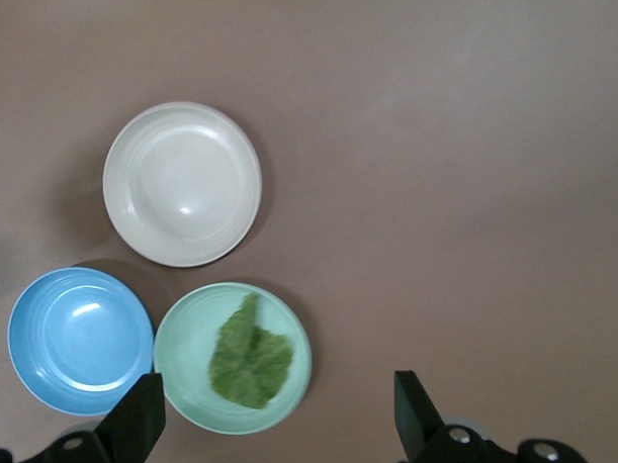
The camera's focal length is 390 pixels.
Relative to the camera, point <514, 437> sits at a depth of 19 in.
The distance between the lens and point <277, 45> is 18 in.
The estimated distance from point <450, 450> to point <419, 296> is 16 in.
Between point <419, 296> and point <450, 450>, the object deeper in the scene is point <419, 296>.
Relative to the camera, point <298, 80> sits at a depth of 19 in.
